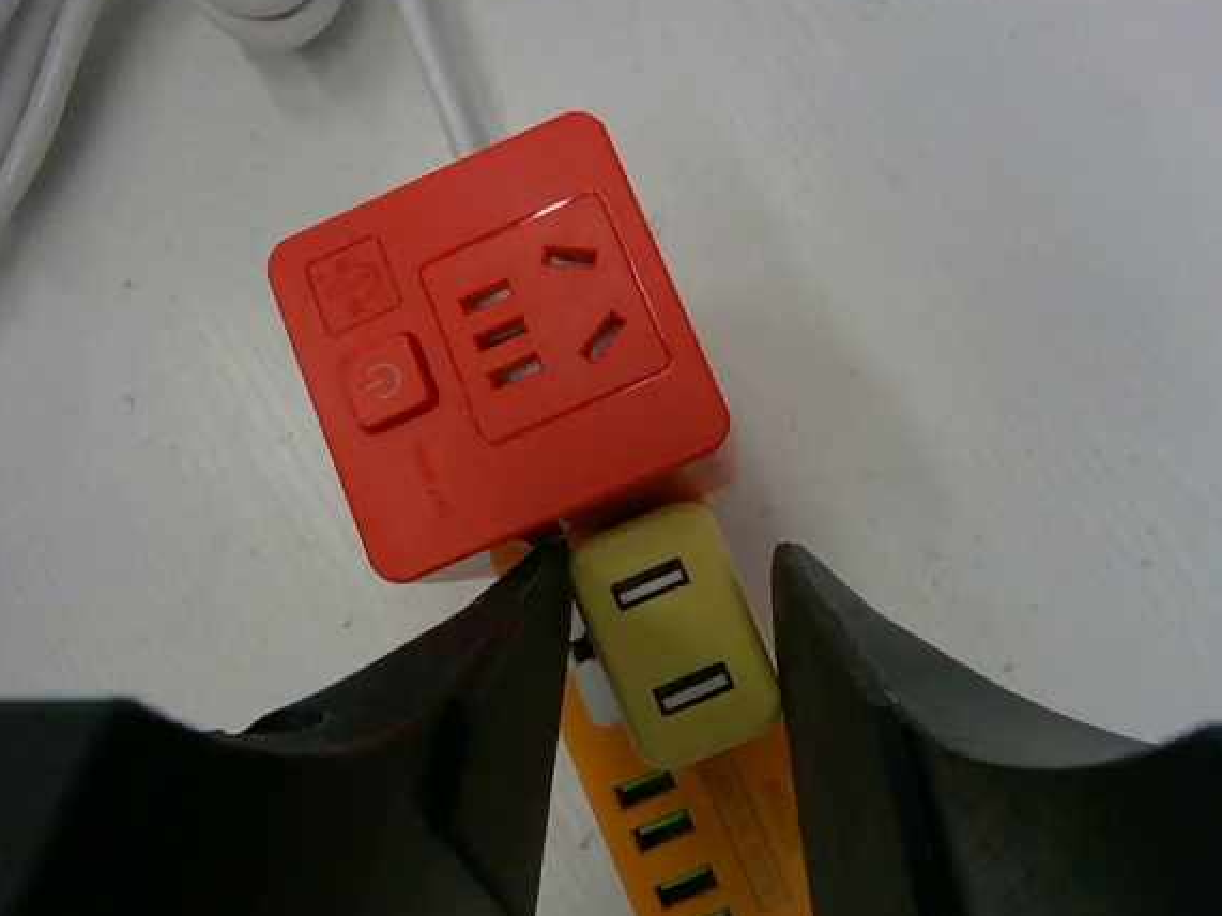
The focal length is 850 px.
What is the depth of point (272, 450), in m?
0.223
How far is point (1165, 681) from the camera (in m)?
0.201
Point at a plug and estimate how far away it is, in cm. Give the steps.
Location: (658, 589)
Opposite edges: (631, 522), (718, 750)
Apparent size = sqrt((718 - 631)^2 + (750 - 522)^2) = 244 px
Actual size: about 3.9 cm
Depth = focal length * actual size / apparent size = 850 * 3.9 / 244 = 13.6 cm
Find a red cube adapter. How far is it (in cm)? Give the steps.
Location: (506, 369)
Opposite edges: (321, 427), (669, 276)
Apparent size = sqrt((669 - 321)^2 + (427 - 276)^2) = 379 px
Actual size: about 5.8 cm
Depth = focal length * actual size / apparent size = 850 * 5.8 / 379 = 13.0 cm
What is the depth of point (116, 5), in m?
0.240
